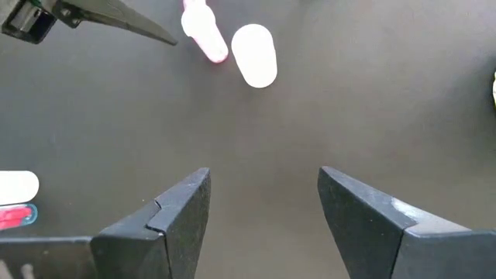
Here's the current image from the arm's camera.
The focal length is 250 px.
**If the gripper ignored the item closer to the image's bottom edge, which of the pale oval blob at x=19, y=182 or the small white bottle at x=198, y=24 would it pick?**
the small white bottle

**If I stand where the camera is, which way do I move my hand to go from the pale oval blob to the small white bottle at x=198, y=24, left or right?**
right

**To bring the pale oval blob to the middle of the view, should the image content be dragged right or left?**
right

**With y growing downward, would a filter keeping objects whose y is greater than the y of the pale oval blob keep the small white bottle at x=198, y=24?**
no

